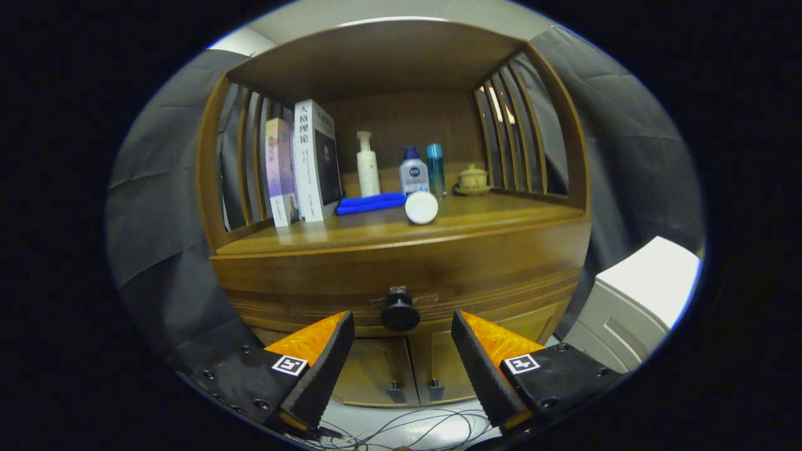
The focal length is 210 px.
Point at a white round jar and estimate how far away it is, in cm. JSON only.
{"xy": [421, 207], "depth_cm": 22.5}
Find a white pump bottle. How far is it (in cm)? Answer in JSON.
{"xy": [367, 166], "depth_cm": 41.4}
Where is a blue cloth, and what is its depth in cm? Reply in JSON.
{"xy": [371, 203], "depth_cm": 38.0}
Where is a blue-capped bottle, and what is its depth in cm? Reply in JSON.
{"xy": [414, 175], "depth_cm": 41.8}
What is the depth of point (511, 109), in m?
0.32
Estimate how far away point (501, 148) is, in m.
0.41
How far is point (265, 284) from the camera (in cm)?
21.0
